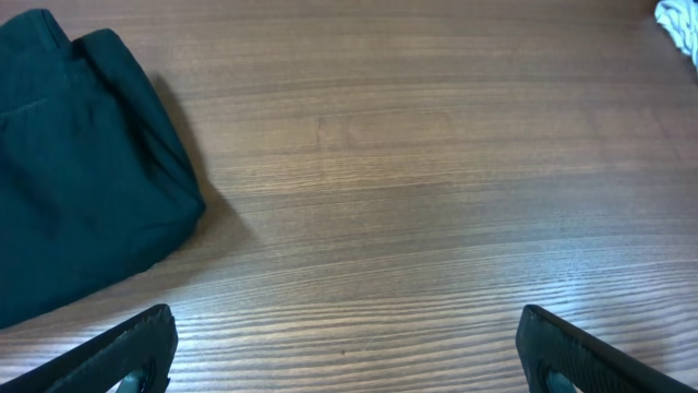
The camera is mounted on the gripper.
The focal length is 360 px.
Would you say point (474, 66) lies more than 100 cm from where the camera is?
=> No.
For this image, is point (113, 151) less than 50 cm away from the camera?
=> Yes.
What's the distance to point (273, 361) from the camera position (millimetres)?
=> Depth: 309 mm.
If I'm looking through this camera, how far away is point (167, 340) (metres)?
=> Roughly 0.092 m from the viewpoint.
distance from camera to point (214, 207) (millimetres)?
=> Approximately 368 mm.
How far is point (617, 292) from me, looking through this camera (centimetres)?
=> It's 37.2 cm away.
